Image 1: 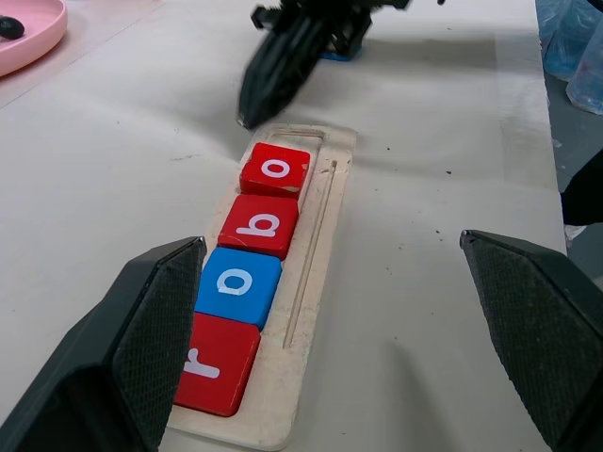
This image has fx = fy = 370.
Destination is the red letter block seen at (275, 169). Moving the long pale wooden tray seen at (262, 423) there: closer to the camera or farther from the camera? farther
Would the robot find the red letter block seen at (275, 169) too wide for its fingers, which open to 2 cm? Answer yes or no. yes
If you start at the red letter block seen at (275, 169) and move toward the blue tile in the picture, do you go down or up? down
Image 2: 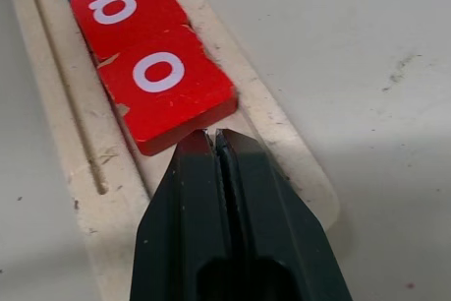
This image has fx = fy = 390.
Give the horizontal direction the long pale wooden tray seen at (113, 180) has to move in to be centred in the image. right
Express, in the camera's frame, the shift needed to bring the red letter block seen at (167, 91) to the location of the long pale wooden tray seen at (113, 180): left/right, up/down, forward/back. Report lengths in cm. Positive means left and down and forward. 1.4, 2.3, -0.4
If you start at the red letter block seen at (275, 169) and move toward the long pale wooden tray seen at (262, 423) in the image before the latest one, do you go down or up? down
